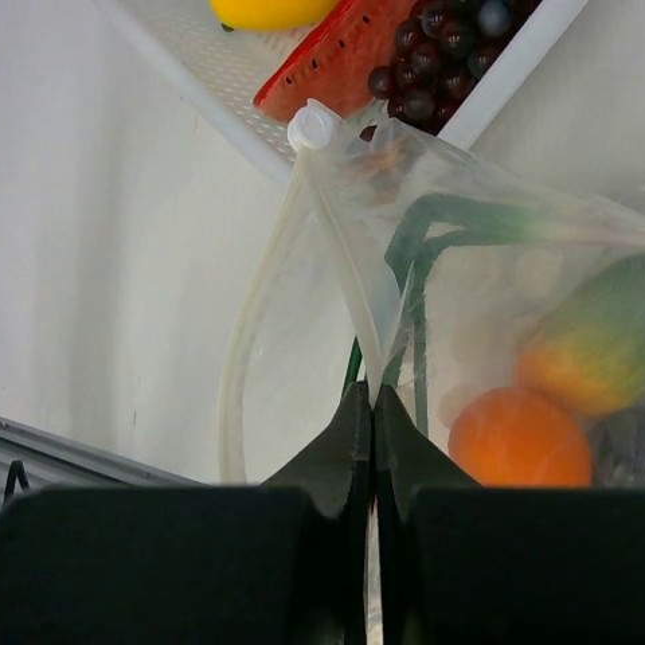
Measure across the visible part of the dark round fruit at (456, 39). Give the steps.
True size ≈ 1.8 cm
Endpoints: (442, 32), (471, 47)
Apparent size = sqrt((471 - 442)^2 + (47 - 32)^2) = 33 px
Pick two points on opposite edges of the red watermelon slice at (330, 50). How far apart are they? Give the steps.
True size ≈ 4.6 cm
Endpoints: (311, 33), (366, 81)
Apparent size = sqrt((366 - 311)^2 + (81 - 33)^2) = 73 px
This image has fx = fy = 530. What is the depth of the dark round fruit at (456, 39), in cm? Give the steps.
Distance = focal length * true size / apparent size = 530 * 1.8 / 33 = 28.9 cm
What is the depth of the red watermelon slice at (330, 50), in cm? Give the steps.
Distance = focal length * true size / apparent size = 530 * 4.6 / 73 = 33.4 cm
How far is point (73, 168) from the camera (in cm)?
53.5
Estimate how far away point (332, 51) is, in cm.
32.8
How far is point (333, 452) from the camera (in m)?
0.095
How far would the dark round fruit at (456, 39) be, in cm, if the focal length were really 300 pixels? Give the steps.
Distance = focal length * true size / apparent size = 300 * 1.8 / 33 = 16.4 cm
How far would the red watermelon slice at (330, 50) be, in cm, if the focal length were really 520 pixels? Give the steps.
Distance = focal length * true size / apparent size = 520 * 4.6 / 73 = 32.8 cm
